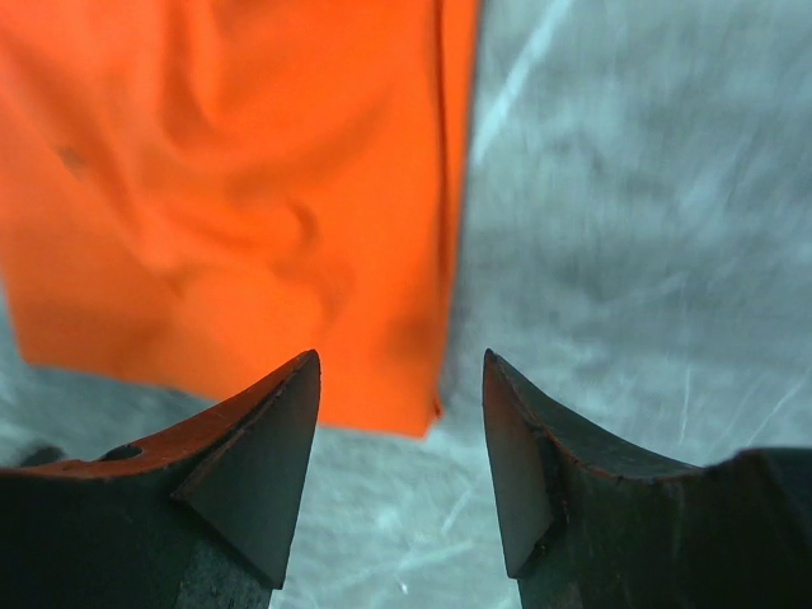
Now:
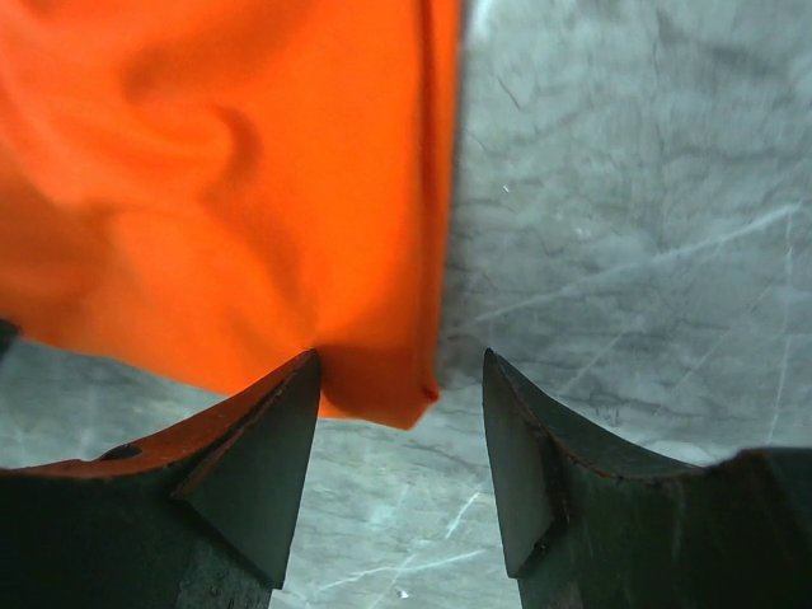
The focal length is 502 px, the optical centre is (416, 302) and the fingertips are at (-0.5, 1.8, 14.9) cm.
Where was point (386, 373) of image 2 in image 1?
[403, 394]
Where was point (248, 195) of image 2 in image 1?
[308, 266]
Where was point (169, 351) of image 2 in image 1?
[225, 380]
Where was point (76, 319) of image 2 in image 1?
[142, 354]
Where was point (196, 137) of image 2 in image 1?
[274, 225]
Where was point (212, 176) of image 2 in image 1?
[283, 252]
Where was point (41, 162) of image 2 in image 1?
[144, 237]
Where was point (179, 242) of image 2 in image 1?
[247, 294]
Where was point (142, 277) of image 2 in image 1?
[211, 321]
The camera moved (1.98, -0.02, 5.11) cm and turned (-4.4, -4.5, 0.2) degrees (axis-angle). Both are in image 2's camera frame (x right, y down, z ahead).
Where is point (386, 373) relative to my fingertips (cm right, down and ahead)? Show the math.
Same point in image 1: (403, 394)
Lens distortion: small
Corrected for the turn = (403, 394) rotated by (4.4, 4.5, -0.2) degrees = (443, 355)
Disparity in x = 443 - 386 = 57 px
Pixels from centre = 443 - 416 = 27 px
Depth = (focal length × move right - pixels from centre × move ahead) / disparity = (502 × 1.98 - 27 × 5.11) / 57 = (993.96 - 137.97) / 57 = 855.99 / 57 = 15.0 cm
Right of the camera = (x - centre x) × depth / focal length = (386 - 416) × 15.0 / 502 = -0.9 cm
Down from the camera = (y - centre y) × depth / focal length = (373 - 302) × 15.0 / 502 = 2.1 cm
Offset = (right, down, depth) - fingertips = (-0.9, 2.1, 15.0) - (-0.5, 1.8, 14.9) = (-0.4, 0.3, 0.1) cm
Between the fingers? yes
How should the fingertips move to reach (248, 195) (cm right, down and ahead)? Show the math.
Same point in image 1: (308, 266)
Lens distortion: small
Corrected for the turn = (308, 266) rotated by (4.4, 4.5, -0.2) degrees = (348, 228)
Disparity in x = 348 - 248 = 100 px
Pixels from centre = 348 - 416 = -68 px
Depth = (focal length × move right - pixels from centre × move ahead) / disparity = (502 × 1.98 - (-68) × 5.11) / 100 = (993.96 - (-347.48)) / 100 = 1341.44 / 100 = 13.4 cm
Right of the camera = (x - centre x) × depth / focal length = (248 - 416) × 13.4 / 502 = -4.5 cm
Down from the camera = (y - centre y) × depth / focal length = (195 - 302) × 13.4 / 502 = -2.9 cm
Offset = (right, down, depth) - fingertips = (-4.5, -2.9, 13.4) - (-0.5, 1.8, 14.9) = (-4.0, -4.7, -1.5) cm
Between the fingers? no
